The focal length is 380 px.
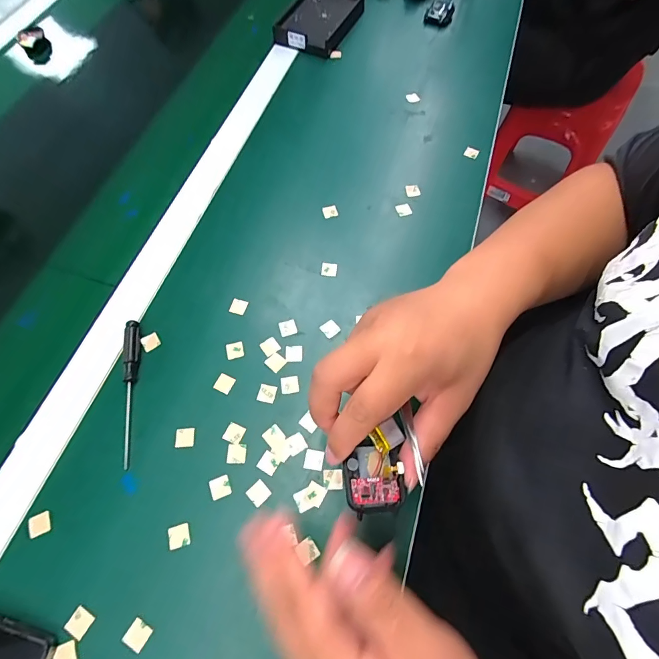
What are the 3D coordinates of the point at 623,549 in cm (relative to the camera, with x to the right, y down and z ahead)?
(15.8, 11.8, 20.3)

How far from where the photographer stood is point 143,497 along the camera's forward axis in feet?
1.02

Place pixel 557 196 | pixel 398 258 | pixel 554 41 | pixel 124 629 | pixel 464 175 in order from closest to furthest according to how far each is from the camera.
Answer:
pixel 124 629 → pixel 557 196 → pixel 398 258 → pixel 464 175 → pixel 554 41

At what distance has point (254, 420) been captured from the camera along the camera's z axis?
0.33 metres

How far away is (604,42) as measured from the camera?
0.80 meters

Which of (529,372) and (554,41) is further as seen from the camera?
(554,41)

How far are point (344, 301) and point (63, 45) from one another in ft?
6.47

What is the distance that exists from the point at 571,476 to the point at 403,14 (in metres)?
0.69

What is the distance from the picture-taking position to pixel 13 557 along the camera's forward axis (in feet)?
0.94

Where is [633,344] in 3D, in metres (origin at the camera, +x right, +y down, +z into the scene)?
(0.180, 0.009, 0.225)

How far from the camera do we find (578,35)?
2.593ft

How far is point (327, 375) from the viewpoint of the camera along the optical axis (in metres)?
0.23

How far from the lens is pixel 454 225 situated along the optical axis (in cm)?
43.2

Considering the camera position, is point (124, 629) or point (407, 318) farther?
point (124, 629)

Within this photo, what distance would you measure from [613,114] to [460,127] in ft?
2.66

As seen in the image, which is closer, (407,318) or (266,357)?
(407,318)

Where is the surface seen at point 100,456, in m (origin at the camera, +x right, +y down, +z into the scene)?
(-0.194, 0.108, 0.322)

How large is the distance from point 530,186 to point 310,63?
120.8 centimetres

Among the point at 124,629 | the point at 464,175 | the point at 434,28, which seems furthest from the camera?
the point at 434,28

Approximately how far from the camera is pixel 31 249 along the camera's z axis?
94.4cm

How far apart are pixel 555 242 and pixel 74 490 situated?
428 millimetres

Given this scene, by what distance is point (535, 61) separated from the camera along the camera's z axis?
85.9cm

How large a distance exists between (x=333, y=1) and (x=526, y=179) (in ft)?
3.64
